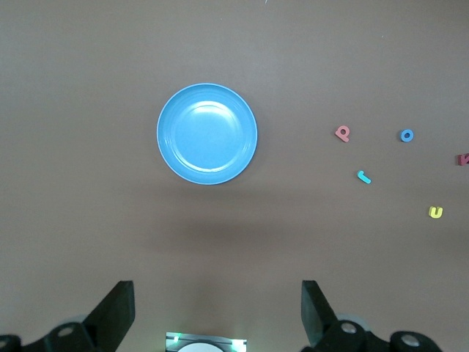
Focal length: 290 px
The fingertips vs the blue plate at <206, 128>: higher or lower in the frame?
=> The fingertips are lower in the frame.
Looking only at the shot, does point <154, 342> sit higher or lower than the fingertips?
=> In the shot, point <154, 342> appears lower than the fingertips.
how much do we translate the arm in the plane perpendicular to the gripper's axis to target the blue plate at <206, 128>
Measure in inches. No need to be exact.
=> You'd go 2 in left and 5 in up.
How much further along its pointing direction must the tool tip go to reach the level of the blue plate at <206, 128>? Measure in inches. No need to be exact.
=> The blue plate at <206, 128>: 17 in.
